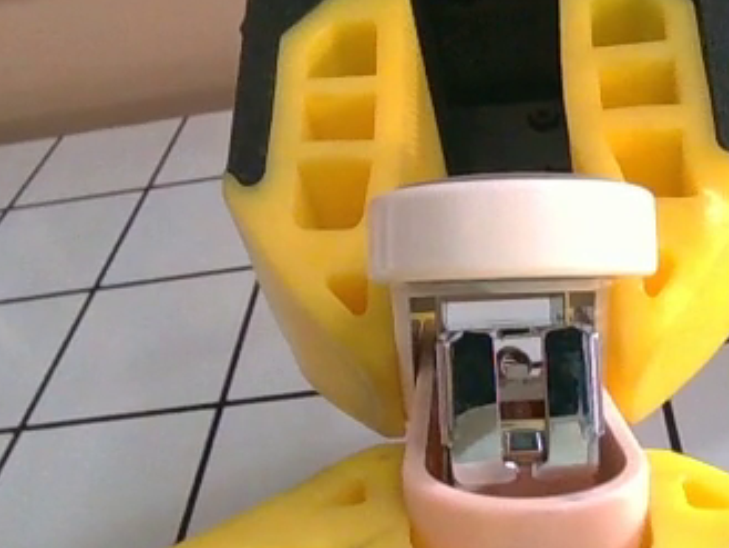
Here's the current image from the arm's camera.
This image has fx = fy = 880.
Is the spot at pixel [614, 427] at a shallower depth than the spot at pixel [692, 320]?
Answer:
yes
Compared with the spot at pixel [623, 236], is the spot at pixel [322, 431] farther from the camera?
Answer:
yes
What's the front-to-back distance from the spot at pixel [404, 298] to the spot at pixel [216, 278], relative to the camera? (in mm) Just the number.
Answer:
420
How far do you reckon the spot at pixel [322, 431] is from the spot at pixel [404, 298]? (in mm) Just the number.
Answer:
319
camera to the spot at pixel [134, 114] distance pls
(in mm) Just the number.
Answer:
748
